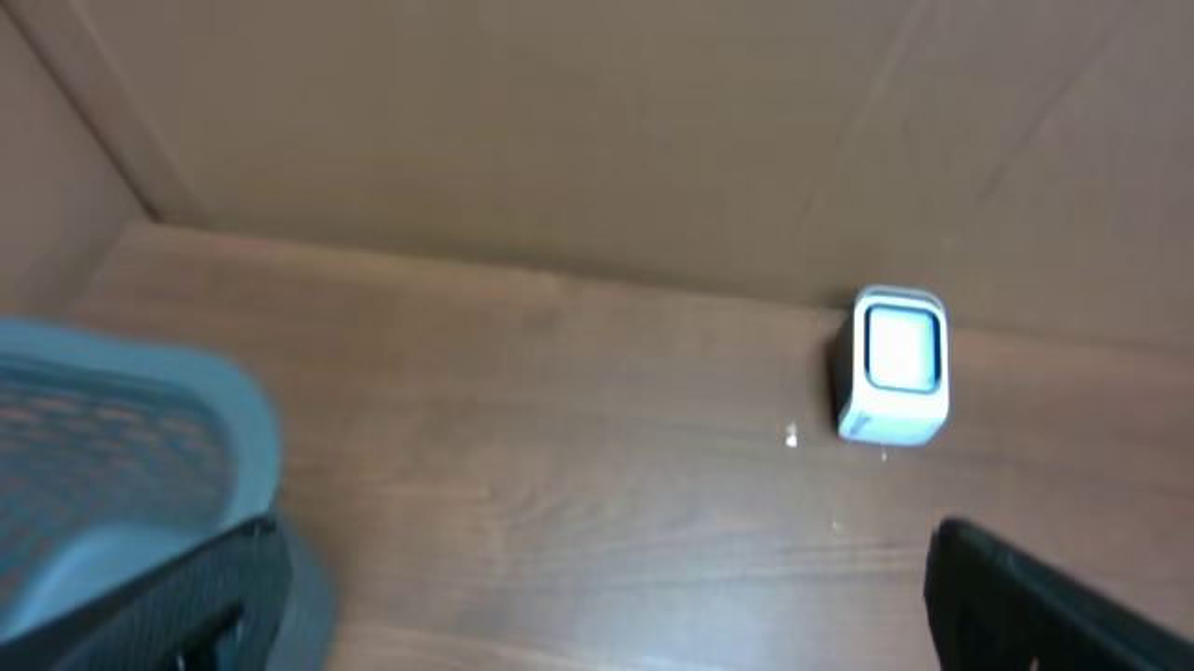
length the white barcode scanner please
~5.9 inches.
